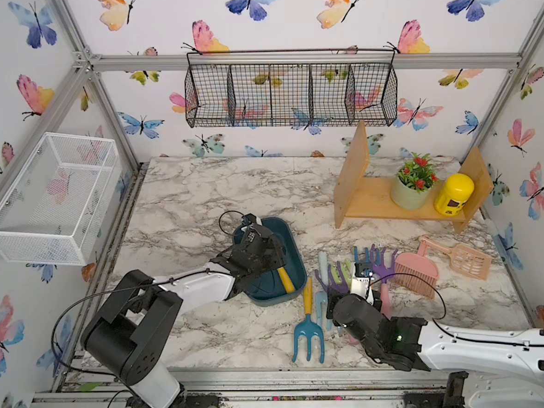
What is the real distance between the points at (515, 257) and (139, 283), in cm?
103.2
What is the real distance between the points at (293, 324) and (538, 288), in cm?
70.4
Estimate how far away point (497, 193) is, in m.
1.103
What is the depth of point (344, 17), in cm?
89.6
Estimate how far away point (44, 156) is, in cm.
75.4
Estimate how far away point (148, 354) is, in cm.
46.2
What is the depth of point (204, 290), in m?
0.577
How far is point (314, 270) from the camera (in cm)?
96.9
